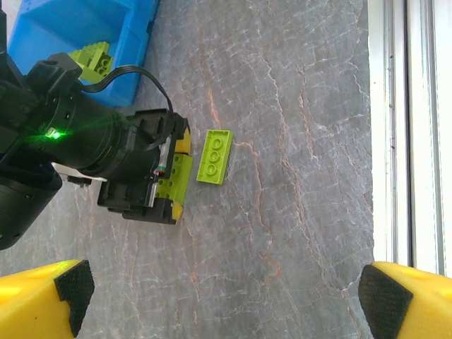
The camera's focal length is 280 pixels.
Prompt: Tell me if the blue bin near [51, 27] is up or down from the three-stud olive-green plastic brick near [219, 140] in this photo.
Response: up

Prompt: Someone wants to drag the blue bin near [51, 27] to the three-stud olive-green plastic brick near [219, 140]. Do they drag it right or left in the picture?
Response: right

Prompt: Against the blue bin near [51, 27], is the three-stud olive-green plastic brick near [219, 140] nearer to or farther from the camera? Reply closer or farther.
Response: closer

